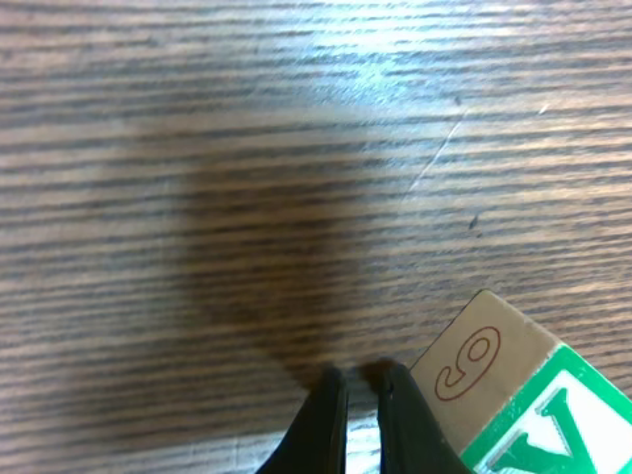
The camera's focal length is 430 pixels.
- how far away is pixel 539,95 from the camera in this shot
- It's about 8.6 cm away.
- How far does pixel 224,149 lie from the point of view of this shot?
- It's 8.6 cm away.
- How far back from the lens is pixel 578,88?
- Looks like 8.6 cm.
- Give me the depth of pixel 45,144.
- Approximately 8.4 cm.
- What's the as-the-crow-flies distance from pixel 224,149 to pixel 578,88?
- It's about 7.5 cm.
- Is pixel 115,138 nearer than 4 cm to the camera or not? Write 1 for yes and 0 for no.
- 0
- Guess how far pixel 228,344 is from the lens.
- About 9.3 cm.
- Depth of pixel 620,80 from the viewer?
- Somewhere near 8.6 cm.
